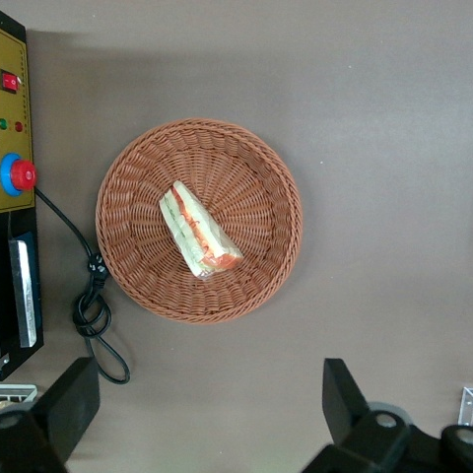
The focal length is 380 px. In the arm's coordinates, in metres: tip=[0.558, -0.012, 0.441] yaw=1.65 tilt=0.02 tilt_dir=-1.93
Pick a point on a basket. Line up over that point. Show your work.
Basket: at (259, 172)
Going straight down, the gripper lands at: (238, 232)
Offset right in the image ≈ 0.033 m
Offset up in the image ≈ 0.089 m
Image right, in the arm's axes = (cos(yaw), sin(yaw)) = (cos(1.65), sin(1.65)) = (-0.079, 0.997)
Image up, in the arm's axes = (-sin(yaw), cos(yaw)) = (-0.997, -0.079)
Move = offset right × image right + offset up × image up = 0.033 × (-0.079, 0.997) + 0.089 × (-0.997, -0.079) = (-0.091, 0.026) m
New position = tip + move = (0.558, -0.012) + (-0.091, 0.026) = (0.467, 0.014) m
Length of the move = √((-0.091)² + 0.026²) = 0.095 m
Lined up before the move (within 0.02 m)? 0.095 ≥ 0.02, so no
